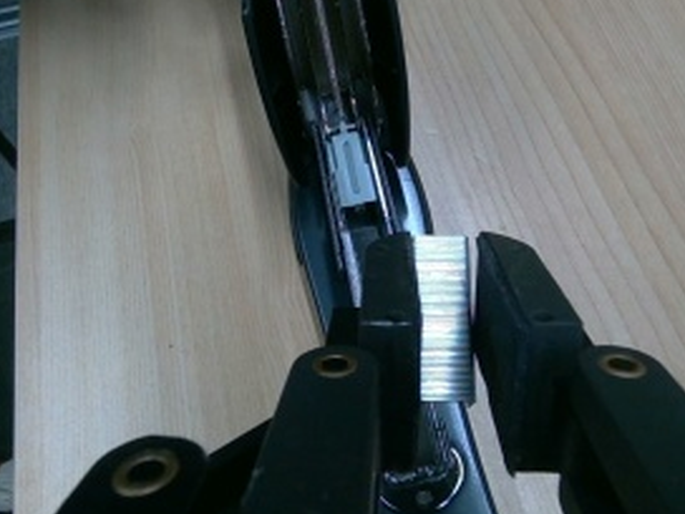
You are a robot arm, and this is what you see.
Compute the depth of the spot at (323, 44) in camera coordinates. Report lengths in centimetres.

Approx. 18.2 centimetres.

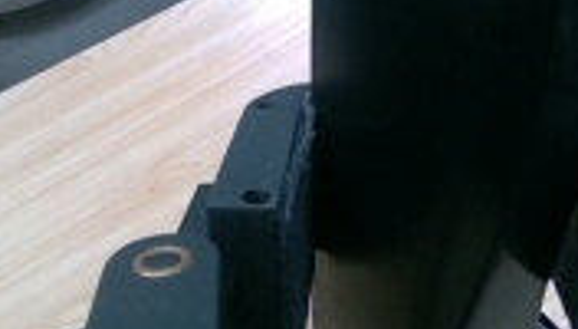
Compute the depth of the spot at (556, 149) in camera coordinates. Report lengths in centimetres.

Approx. 7.6 centimetres.

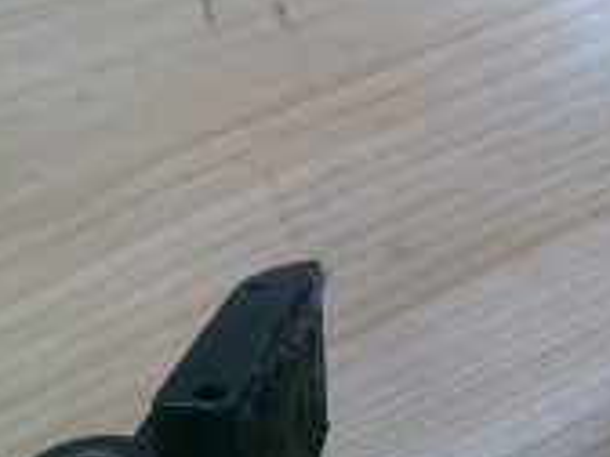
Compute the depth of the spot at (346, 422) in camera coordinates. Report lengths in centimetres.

Approx. 16.1 centimetres.

